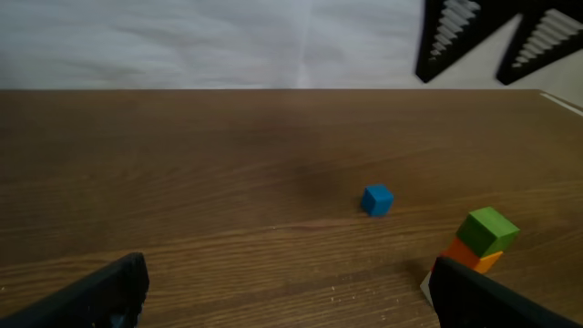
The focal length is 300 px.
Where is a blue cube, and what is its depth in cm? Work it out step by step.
Pixel: (377, 197)
Edges: (362, 199), (393, 199)
Size in pixels = 393 - 362 = 31 px
Actual size ≈ 3.7 cm
Distance = focal length * actual size / size in pixels = 300 * 3.7 / 31 = 35.8 cm
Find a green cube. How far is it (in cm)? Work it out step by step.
Pixel: (486, 231)
Edges: (467, 217), (505, 248)
Size in pixels = sqrt((505 - 467)^2 + (248 - 217)^2) = 49 px
Actual size ≈ 3.8 cm
Distance = focal length * actual size / size in pixels = 300 * 3.8 / 49 = 23.3 cm
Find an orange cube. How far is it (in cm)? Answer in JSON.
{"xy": [458, 251], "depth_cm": 25.5}
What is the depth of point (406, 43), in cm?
67.5
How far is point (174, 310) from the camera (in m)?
0.245
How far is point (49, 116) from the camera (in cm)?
45.8
